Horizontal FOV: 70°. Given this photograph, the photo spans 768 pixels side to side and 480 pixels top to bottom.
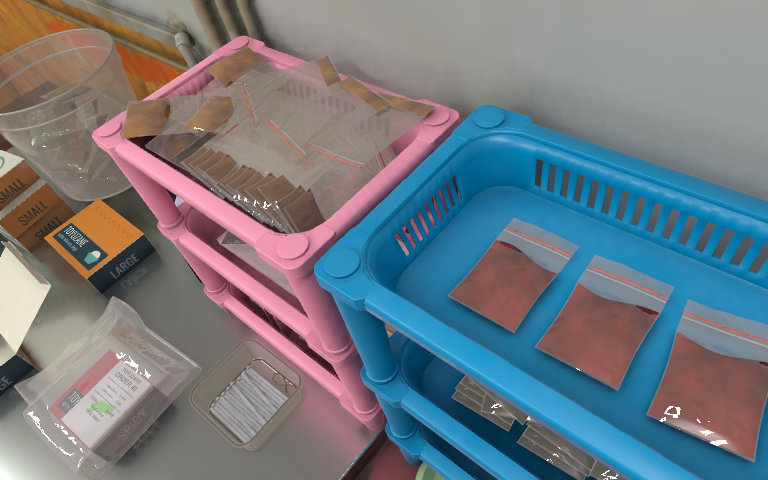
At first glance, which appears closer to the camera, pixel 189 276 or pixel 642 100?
pixel 642 100

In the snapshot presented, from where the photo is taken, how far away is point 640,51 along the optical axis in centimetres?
41.6

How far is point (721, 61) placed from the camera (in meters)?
0.382

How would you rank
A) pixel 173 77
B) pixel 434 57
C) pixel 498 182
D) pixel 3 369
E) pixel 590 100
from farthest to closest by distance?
pixel 173 77 → pixel 3 369 → pixel 434 57 → pixel 498 182 → pixel 590 100

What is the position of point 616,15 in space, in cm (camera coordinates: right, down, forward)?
(17.2, -16.7, 41.0)

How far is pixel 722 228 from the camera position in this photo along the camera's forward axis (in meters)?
0.405

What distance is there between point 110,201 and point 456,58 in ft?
2.947

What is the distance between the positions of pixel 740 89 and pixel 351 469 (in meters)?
0.595

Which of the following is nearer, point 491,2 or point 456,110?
point 491,2

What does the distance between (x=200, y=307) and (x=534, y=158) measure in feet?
2.142

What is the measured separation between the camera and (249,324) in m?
0.815

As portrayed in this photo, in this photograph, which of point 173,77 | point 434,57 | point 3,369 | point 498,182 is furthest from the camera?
point 173,77

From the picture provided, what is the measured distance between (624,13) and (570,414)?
0.947 ft

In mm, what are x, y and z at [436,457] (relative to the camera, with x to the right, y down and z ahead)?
(60, 247, 626)

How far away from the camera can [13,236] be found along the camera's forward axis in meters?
1.053

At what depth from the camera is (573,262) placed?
0.452 m

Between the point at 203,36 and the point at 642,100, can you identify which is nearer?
the point at 642,100

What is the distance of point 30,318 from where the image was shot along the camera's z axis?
877mm

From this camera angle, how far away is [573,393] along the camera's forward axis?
1.251 ft

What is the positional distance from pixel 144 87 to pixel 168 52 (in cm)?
27.1

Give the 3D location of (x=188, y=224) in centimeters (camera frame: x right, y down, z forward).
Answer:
(-26.9, -2.1, 75.8)

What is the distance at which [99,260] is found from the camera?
97.9 centimetres

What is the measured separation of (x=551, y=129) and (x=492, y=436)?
30.4 centimetres
